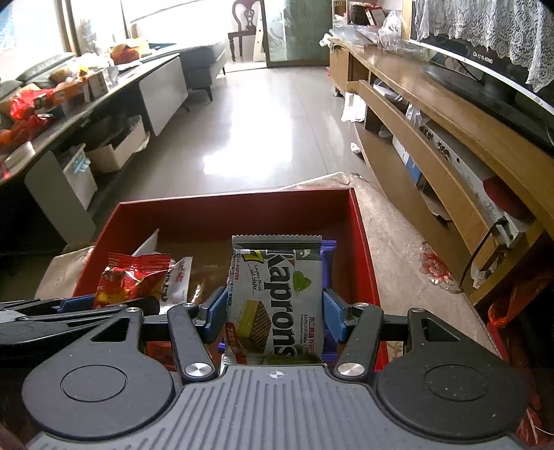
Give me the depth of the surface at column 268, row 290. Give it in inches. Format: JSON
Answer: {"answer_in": 5.1}
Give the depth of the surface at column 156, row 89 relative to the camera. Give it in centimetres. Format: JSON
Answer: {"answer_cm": 91.5}
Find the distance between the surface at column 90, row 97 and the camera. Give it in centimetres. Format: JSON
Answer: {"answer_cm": 60.2}
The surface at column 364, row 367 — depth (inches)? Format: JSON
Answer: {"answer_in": 2.2}
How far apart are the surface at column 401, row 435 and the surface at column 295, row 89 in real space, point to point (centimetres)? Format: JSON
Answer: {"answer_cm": 180.1}
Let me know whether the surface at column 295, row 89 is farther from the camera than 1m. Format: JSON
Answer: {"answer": true}
